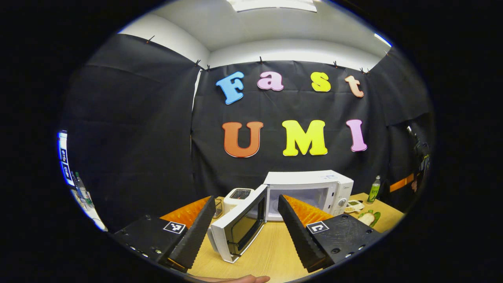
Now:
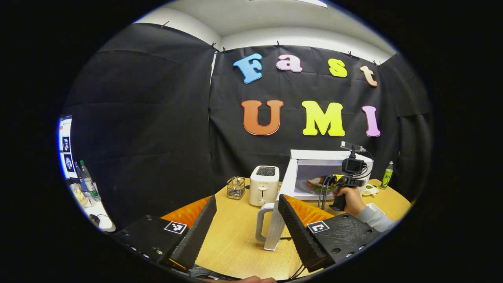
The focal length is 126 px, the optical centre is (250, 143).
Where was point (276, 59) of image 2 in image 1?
[258, 78]
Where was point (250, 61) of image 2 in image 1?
[232, 80]
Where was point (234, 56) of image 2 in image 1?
[217, 74]
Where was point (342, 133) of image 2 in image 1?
[325, 151]
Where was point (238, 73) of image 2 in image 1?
[220, 93]
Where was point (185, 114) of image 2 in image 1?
[168, 136]
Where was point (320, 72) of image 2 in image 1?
[301, 88]
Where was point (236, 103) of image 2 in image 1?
[217, 125]
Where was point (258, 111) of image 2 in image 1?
[238, 133]
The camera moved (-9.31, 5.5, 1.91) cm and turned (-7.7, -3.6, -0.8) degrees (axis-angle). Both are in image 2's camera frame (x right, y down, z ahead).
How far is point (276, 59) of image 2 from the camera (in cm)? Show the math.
Same point in image 1: (258, 78)
Lens distortion: too large to triangulate
Depth ≈ 89.2 cm
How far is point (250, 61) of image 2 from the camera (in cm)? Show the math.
Same point in image 1: (232, 80)
Lens distortion: too large to triangulate
Depth ≈ 94.2 cm
